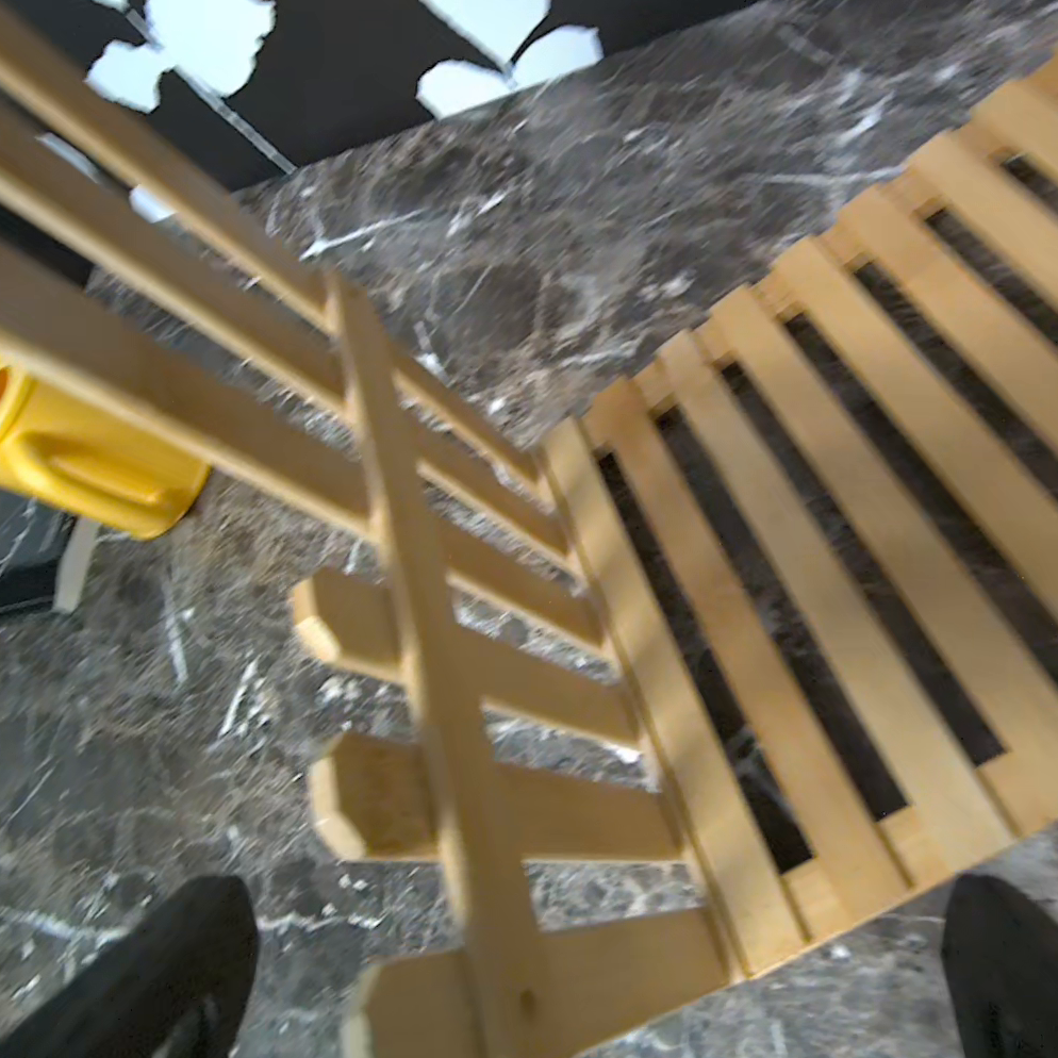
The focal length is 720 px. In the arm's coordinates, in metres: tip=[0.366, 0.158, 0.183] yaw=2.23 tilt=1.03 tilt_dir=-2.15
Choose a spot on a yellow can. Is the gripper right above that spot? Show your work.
Yellow can: at (18, 435)
Going straight down, the gripper lands at: (835, 903)
Error right in the image ≈ -0.386 m
Error up in the image ≈ 0.209 m
Image right, in the arm's axes = (cos(yaw), sin(yaw)) = (cos(2.23), sin(2.23)) = (-0.612, 0.790)
Image up, in the arm's axes = (-sin(yaw), cos(yaw)) = (-0.790, -0.612)
Move = error right · image right + error up · image up = -0.386 · (-0.612, 0.790) + 0.209 · (-0.790, -0.612) = (0.071, -0.433) m
Target = tip + move = (0.366, 0.158) + (0.071, -0.433) = (0.437, -0.275) m
Length of the move = √(0.071² + (-0.433)²) = 0.439 m
Lined up (within 0.02 m)? 0.439 ≥ 0.02, so no
